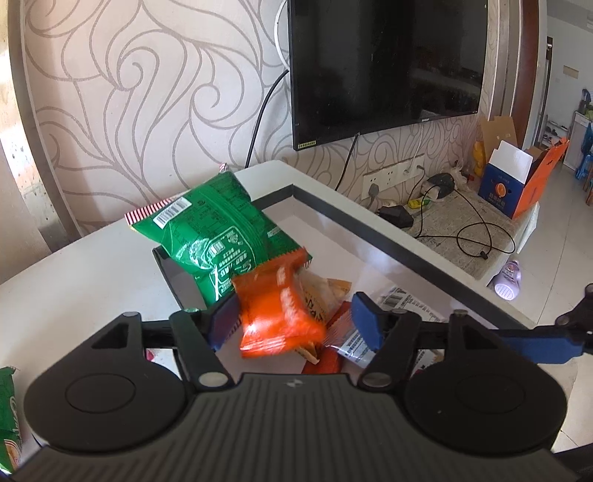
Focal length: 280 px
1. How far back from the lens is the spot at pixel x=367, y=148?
The spot at pixel x=367, y=148 sits about 30.2 inches away.
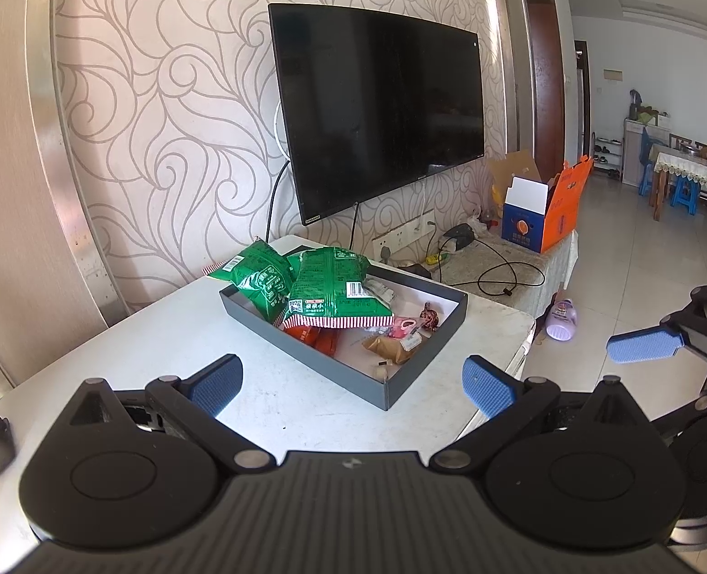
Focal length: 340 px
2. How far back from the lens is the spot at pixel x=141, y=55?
The spot at pixel x=141, y=55 sits about 17.9 inches away.
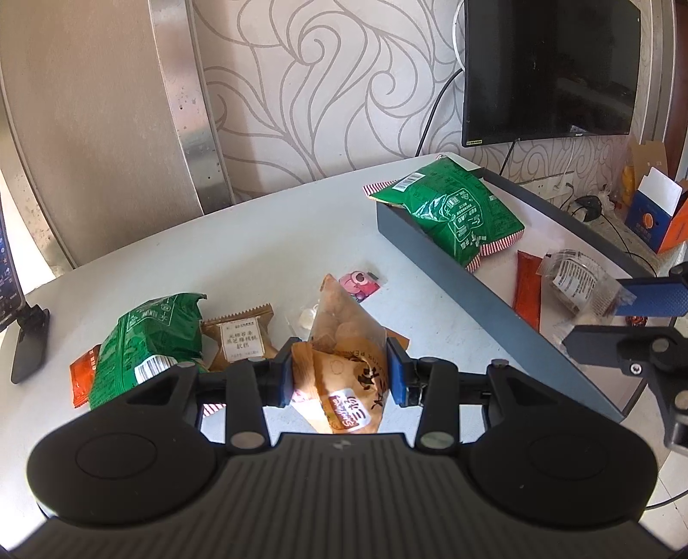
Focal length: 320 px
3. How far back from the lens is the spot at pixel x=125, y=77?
The spot at pixel x=125, y=77 sits about 12.5 inches away.
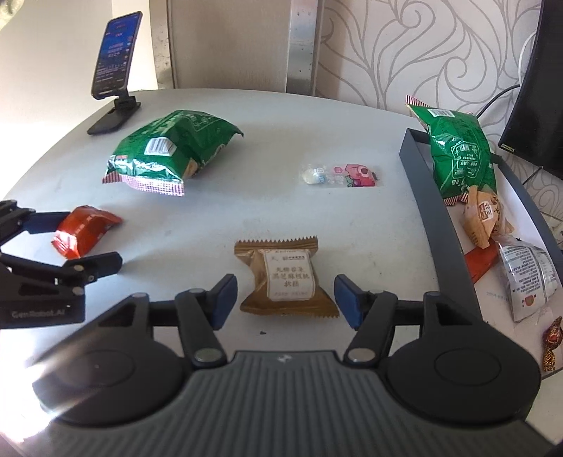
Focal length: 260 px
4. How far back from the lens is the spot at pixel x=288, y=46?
The spot at pixel x=288, y=46 sits about 17.5 inches away.
